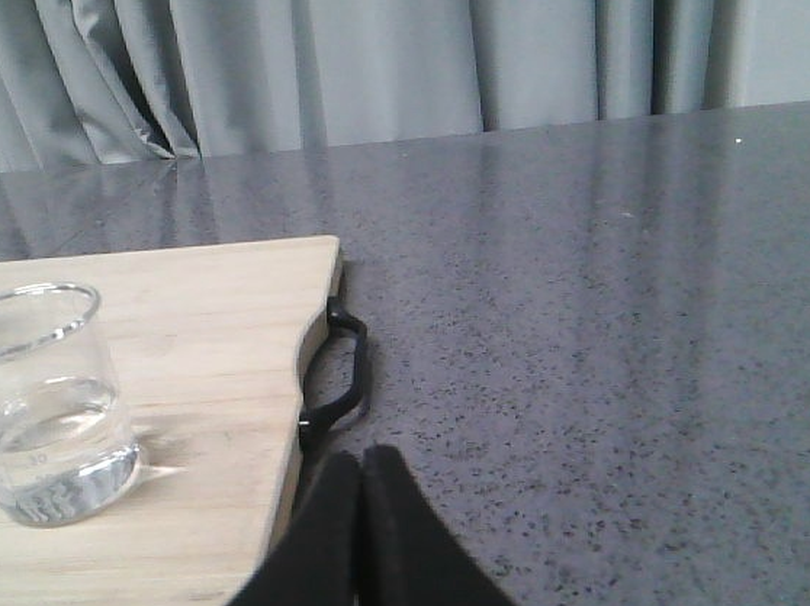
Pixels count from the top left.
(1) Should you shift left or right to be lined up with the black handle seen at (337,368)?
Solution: Left, that's it.
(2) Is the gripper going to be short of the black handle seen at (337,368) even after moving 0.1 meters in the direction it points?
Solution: Yes
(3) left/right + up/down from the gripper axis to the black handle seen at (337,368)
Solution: You'd move 0.012 meters left and 0.066 meters down.
